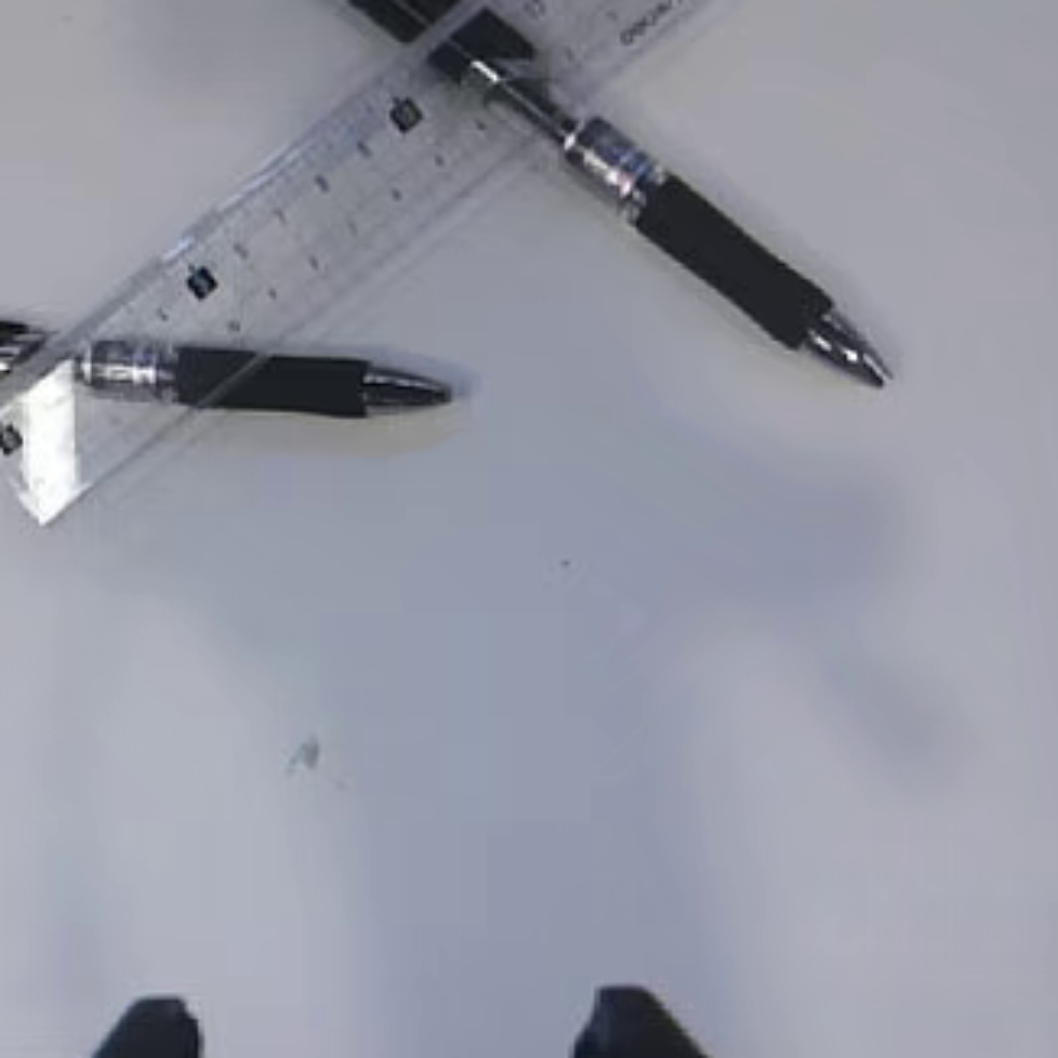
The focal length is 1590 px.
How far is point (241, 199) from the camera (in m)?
0.306
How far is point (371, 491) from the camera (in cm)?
31.3
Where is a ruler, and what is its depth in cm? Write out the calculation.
Position in the image: (335, 209)
Opposite edges: (289, 151), (385, 269)
Apparent size = sqrt((385 - 289)**2 + (269 - 151)**2) = 152 px
Actual size ~ 2.9 cm
Depth = focal length * actual size / apparent size = 1590 * 2.9 / 152 = 30.3 cm
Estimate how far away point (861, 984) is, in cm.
29.5
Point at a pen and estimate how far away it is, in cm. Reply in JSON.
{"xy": [488, 56], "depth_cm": 29.5}
